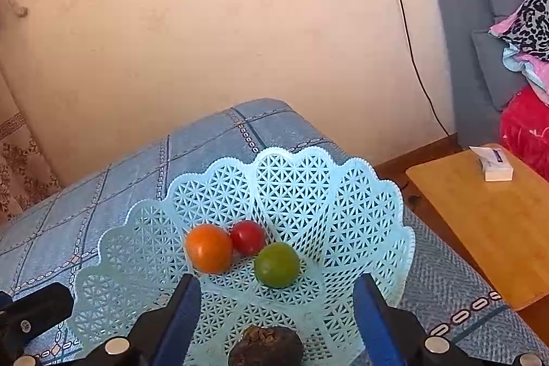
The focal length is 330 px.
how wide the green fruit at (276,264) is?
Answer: 3.1cm, roughly.
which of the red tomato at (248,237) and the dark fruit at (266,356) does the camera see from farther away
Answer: The red tomato is the more distant one.
